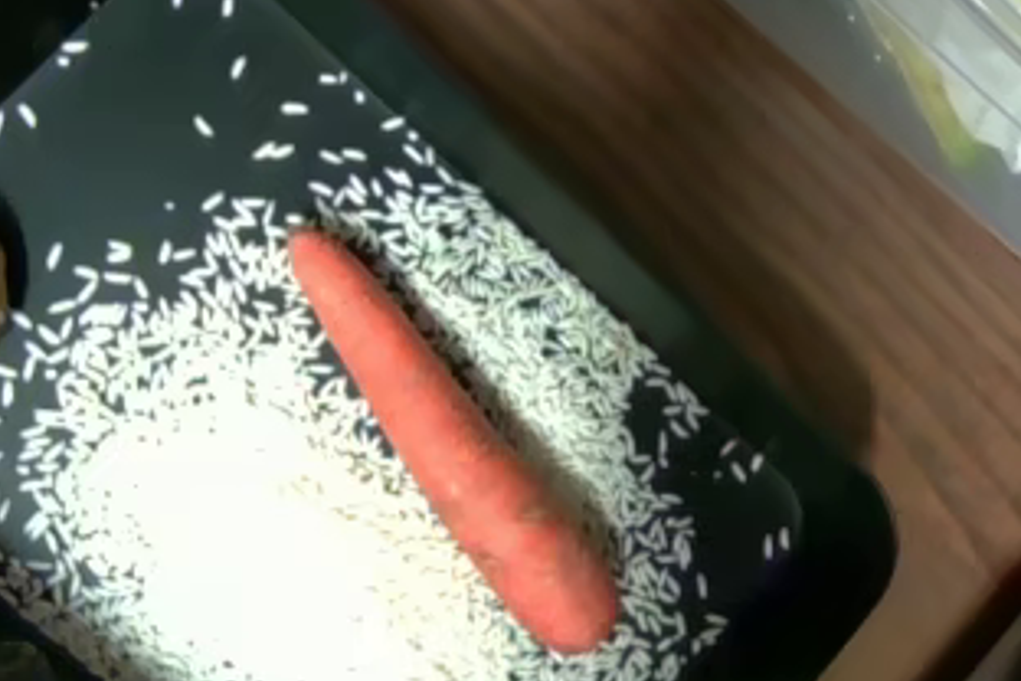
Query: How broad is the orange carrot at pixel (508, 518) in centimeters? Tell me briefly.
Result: Just about 2.3cm.
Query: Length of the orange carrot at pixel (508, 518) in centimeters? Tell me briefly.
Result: I'd put the orange carrot at pixel (508, 518) at 13.5cm.
